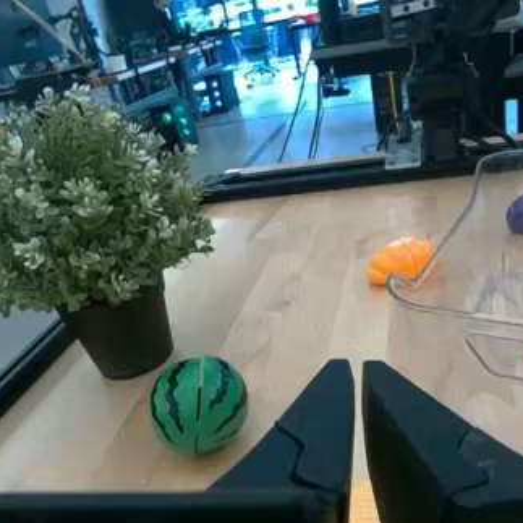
Query: How much distance separates the camera from the round green toy watermelon, in centimeters? Roughly is fine. Just the number.
Result: 31
Query: Let me know whether the round green toy watermelon exceeds 10 centimeters in width.
Result: No.
Query: In this picture, how far from the camera is the bushy potted plant, in centimeters? Roughly is fine. Just the number.
Result: 32
